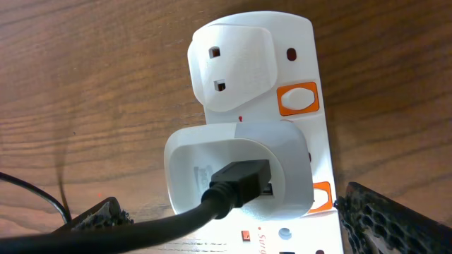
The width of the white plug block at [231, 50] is 0.05 m.
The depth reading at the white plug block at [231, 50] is 0.12 m.
